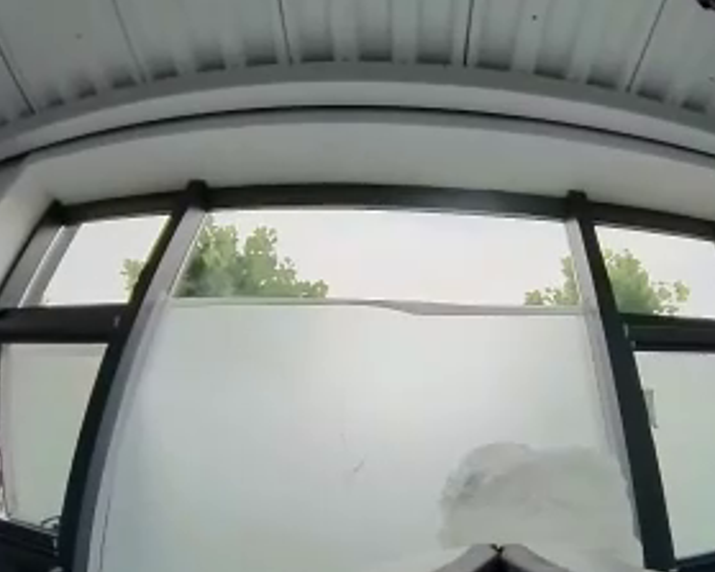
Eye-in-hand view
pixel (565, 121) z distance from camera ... 136.6 centimeters
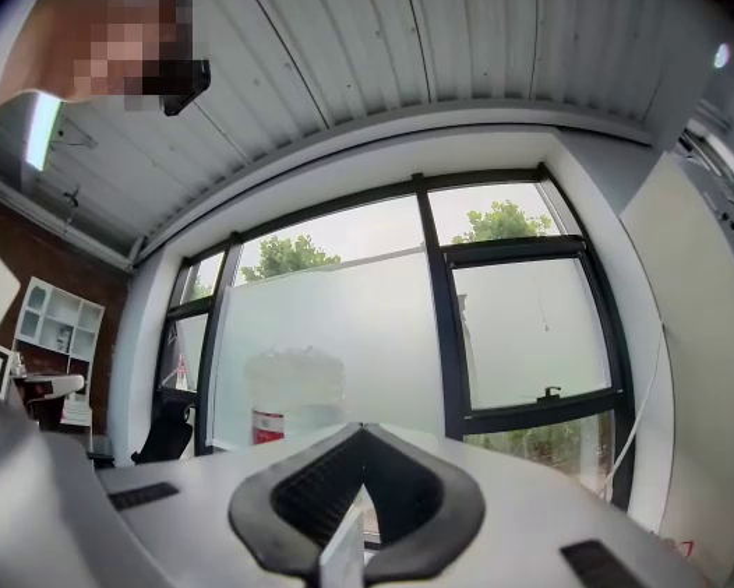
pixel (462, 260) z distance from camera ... 104.7 centimeters
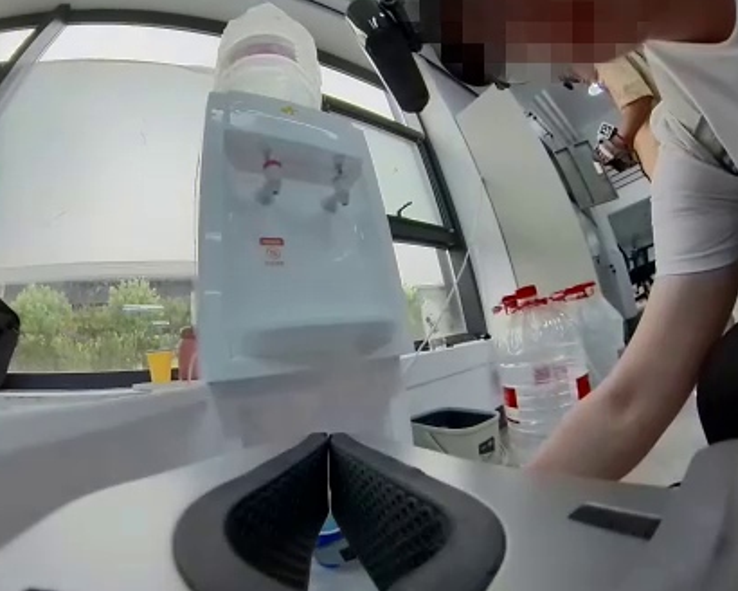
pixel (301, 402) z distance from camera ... 31.5 centimeters
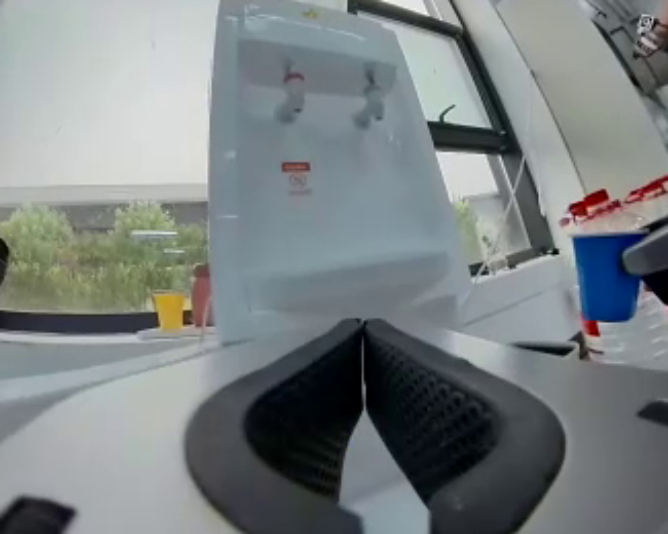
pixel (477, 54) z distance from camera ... 145.2 centimeters
